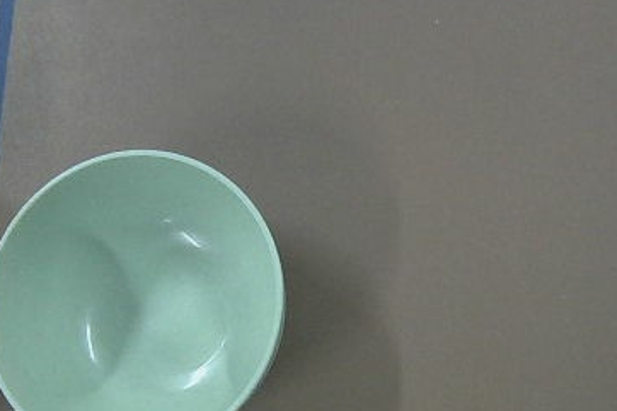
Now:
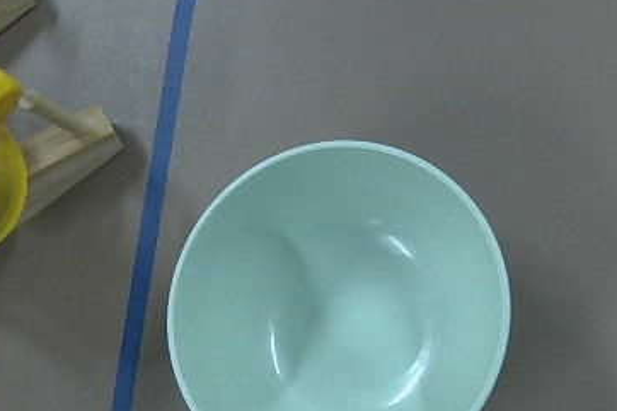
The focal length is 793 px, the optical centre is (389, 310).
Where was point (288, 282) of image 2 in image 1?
[105, 281]
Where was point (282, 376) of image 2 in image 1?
[100, 365]
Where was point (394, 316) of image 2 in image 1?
[203, 305]
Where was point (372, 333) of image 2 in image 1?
[184, 322]
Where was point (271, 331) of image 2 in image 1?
[87, 325]
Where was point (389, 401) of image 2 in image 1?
[198, 379]
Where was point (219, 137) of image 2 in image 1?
[38, 153]
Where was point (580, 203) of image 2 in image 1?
[361, 195]
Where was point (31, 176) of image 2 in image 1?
out of view
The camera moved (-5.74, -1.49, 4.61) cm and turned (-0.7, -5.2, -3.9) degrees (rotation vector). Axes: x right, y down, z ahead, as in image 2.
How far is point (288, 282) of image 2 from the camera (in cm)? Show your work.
Match in image 1: (105, 281)
Lens distortion: small
Without the rotation = (105, 281) rotated by (0.7, 5.2, 3.9) degrees = (186, 256)
Shift in x = 186 - 288 = -102 px
Pixels from centre = 186 - 389 = -203 px
Depth = (focal length × move right - pixels from centre × move ahead) / shift = (793 × (-5.74) - (-203) × 4.61) / (-102) = (-4551.82 - (-935.83)) / (-102) = -3615.99 / (-102) = 35.5 cm
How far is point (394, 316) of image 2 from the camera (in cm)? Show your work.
Match in image 1: (203, 305)
Lens distortion: small
Without the rotation = (203, 305) rotated by (0.7, 5.2, 3.9) degrees = (279, 285)
Shift in x = 279 - 394 = -115 px
Pixels from centre = 279 - 389 = -110 px
Depth = (focal length × move right - pixels from centre × move ahead) / shift = (793 × (-5.74) - (-110) × 4.61) / (-115) = (-4551.82 - (-507.1)) / (-115) = -4044.72 / (-115) = 35.2 cm
